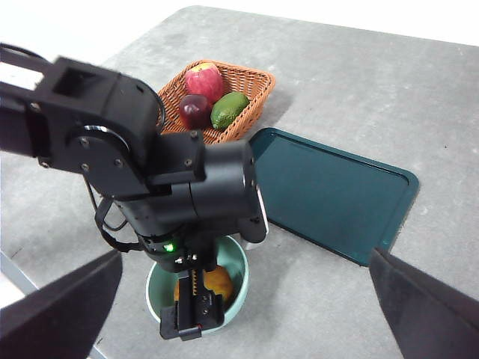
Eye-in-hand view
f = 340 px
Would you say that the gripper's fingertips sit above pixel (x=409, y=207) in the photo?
No.
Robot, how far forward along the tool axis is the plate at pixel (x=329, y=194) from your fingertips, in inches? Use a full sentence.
The gripper's remaining advance to be level with the plate at pixel (x=329, y=194) is 13.3 inches.
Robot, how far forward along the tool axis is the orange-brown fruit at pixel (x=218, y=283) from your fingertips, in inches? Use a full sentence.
The gripper's remaining advance to be level with the orange-brown fruit at pixel (x=218, y=283) is 8.3 inches.
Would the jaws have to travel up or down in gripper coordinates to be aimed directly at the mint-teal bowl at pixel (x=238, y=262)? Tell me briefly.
Shift down.
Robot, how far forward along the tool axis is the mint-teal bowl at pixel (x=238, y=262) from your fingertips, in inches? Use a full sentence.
The gripper's remaining advance to be level with the mint-teal bowl at pixel (x=238, y=262) is 9.3 inches.
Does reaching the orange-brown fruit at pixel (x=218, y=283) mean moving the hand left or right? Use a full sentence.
With respect to the fingers, the orange-brown fruit at pixel (x=218, y=283) is located on the left.
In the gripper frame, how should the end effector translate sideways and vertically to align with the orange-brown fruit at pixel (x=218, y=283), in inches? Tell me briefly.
You'd move 1.2 inches left and 7.0 inches down.
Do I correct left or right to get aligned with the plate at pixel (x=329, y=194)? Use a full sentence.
Measured against the claw, the plate at pixel (x=329, y=194) lies right.
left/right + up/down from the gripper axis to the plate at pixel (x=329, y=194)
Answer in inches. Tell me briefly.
Shift 4.7 inches right and 4.9 inches down.
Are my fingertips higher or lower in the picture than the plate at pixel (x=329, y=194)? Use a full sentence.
In the picture, the fingertips appear lower than the plate at pixel (x=329, y=194).
